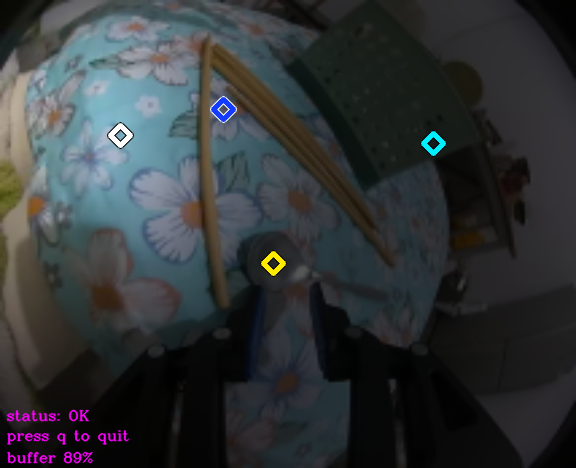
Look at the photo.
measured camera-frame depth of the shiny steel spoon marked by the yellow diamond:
12.5 cm
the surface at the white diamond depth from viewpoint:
8.6 cm
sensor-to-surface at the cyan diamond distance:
15.8 cm
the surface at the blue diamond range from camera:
13.3 cm
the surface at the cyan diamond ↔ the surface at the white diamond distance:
24.1 cm
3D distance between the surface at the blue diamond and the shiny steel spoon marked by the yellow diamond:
11.2 cm
